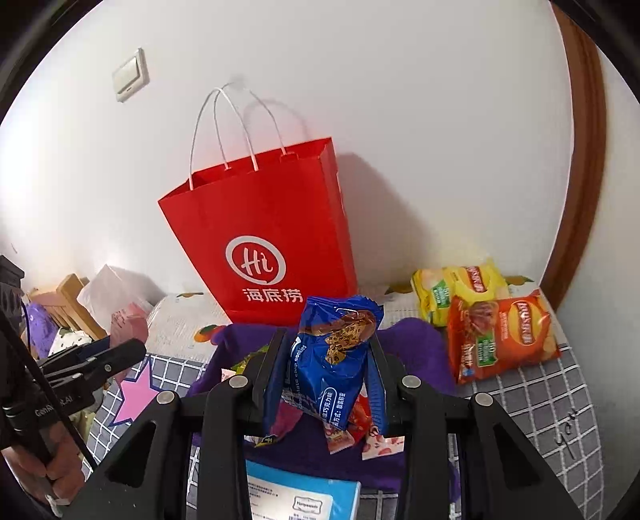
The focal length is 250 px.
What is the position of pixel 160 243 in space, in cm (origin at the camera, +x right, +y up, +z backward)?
(-36.9, 6.5, -46.0)

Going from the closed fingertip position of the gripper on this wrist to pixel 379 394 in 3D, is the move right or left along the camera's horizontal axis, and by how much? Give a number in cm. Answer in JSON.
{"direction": "right", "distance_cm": 1.8}

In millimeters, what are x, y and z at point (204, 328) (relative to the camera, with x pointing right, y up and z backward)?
(-244, -115, -447)

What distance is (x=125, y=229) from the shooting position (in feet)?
1.465

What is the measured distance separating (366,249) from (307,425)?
299 millimetres

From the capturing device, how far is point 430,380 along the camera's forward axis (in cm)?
26.1

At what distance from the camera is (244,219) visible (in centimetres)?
26.9

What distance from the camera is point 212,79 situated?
25.5cm

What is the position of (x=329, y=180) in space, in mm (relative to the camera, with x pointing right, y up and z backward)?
(5, 99, -254)

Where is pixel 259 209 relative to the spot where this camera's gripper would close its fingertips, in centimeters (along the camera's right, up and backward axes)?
(-7.4, 10.5, -12.9)

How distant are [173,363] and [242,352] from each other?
152mm

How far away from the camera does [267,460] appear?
8.71 inches

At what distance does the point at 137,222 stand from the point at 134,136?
7.94 inches

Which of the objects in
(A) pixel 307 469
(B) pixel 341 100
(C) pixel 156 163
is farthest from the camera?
(C) pixel 156 163

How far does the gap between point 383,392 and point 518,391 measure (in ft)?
1.038

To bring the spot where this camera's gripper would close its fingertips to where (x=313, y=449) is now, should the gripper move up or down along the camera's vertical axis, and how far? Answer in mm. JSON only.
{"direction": "down", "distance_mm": 182}

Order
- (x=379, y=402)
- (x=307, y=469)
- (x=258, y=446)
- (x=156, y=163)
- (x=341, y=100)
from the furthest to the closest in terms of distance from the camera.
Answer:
1. (x=156, y=163)
2. (x=341, y=100)
3. (x=258, y=446)
4. (x=307, y=469)
5. (x=379, y=402)

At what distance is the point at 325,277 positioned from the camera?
0.316 meters

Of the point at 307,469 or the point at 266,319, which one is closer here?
the point at 307,469

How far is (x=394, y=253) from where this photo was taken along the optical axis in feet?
1.402

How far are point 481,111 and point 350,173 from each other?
235 millimetres

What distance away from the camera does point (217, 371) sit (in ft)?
1.083

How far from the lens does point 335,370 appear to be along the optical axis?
9.4 cm

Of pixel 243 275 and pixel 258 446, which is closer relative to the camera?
pixel 258 446

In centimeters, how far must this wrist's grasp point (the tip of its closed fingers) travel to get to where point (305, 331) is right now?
2.4

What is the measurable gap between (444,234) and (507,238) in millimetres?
145

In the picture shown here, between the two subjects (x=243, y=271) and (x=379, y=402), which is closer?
(x=379, y=402)
